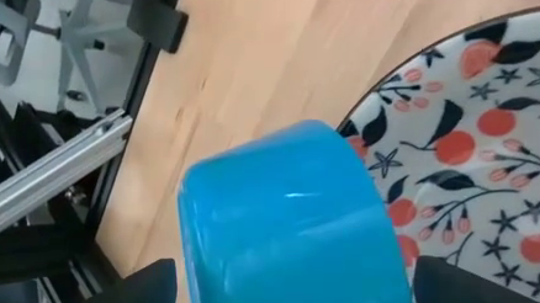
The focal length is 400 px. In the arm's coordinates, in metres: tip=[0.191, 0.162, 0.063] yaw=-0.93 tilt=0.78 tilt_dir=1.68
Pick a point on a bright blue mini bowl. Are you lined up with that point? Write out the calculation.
Bright blue mini bowl: pixel (295, 271)
Where the gripper would land, going straight down: (298, 273)
Offset right in the picture ≈ 0.004 m
Offset up in the picture ≈ 0.001 m
Picture right, in the arm's axes = (cos(yaw), sin(yaw)) = (cos(-0.93), sin(-0.93)) = (0.598, -0.802)
Picture up, in the arm's axes = (-sin(yaw), cos(yaw)) = (0.802, 0.598)
Move = offset right · picture right + offset up · picture up = 0.004 · (0.598, -0.802) + 0.001 · (0.802, 0.598) = (0.003, -0.003) m
Goal = tip + move = (0.191, 0.162) + (0.003, -0.003) = (0.194, 0.159) m
Distance to move = √(0.003² + (-0.003)²) = 0.004 m
Lined up (within 0.02 m)? 0.004 < 0.02, so yes
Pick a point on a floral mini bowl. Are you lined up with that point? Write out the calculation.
Floral mini bowl: pixel (523, 179)
Where the gripper would land, going straight down: (298, 273)
Offset right in the picture ≈ 0.045 m
Offset up in the picture ≈ 0.027 m
Picture right, in the arm's axes = (cos(yaw), sin(yaw)) = (cos(-0.93), sin(-0.93)) = (0.598, -0.802)
Picture up, in the arm's axes = (-sin(yaw), cos(yaw)) = (0.802, 0.598)
Move = offset right · picture right + offset up · picture up = 0.045 · (0.598, -0.802) + 0.027 · (0.802, 0.598) = (0.049, -0.020) m
Goal = tip + move = (0.191, 0.162) + (0.049, -0.020) = (0.240, 0.142) m
Distance to move = √(0.049² + (-0.020)²) = 0.053 m
Lined up (within 0.02 m)? 0.053 ≥ 0.02, so no
